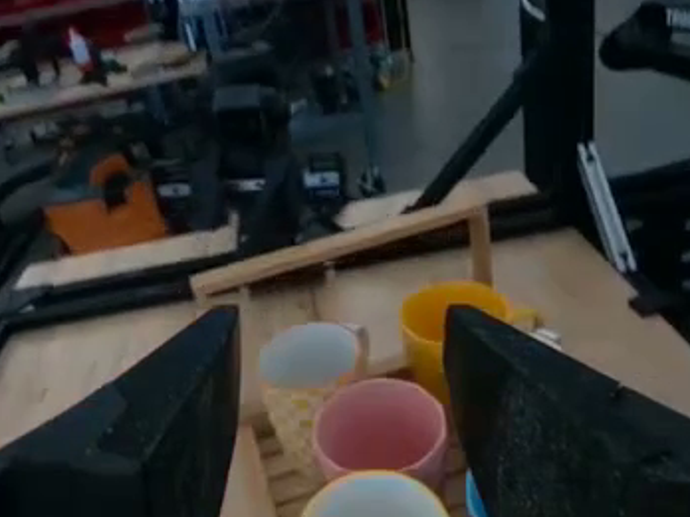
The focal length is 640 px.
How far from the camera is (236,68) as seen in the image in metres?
0.619

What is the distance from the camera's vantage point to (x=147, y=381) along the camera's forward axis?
7.5 cm

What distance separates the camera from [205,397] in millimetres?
78

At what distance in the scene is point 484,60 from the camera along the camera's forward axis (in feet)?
14.999

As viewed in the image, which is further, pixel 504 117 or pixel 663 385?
pixel 504 117

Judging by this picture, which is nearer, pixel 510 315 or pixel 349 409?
pixel 349 409

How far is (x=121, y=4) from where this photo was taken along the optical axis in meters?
4.366

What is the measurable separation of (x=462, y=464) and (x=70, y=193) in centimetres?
247.0

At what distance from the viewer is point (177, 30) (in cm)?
319.5

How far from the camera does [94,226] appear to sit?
261.2cm

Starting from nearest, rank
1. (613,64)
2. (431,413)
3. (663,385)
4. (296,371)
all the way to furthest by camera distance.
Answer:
(431,413) < (296,371) < (663,385) < (613,64)

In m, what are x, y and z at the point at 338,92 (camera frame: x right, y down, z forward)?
(-0.047, -0.962, 3.677)

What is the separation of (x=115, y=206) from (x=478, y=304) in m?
2.314

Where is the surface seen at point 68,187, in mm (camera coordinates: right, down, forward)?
(-1179, -303, 2637)

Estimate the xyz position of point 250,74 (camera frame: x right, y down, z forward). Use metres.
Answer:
(-0.094, -0.182, 0.620)

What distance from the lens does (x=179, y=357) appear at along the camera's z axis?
3.25 inches

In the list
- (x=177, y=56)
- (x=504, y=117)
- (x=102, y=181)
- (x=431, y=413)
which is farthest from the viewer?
(x=177, y=56)

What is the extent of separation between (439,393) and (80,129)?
301.4cm

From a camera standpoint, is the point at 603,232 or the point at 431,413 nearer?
the point at 431,413

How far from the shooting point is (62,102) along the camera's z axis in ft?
9.605

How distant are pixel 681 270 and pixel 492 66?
3851mm

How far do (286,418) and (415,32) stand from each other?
5005 millimetres

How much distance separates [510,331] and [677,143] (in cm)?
297.4
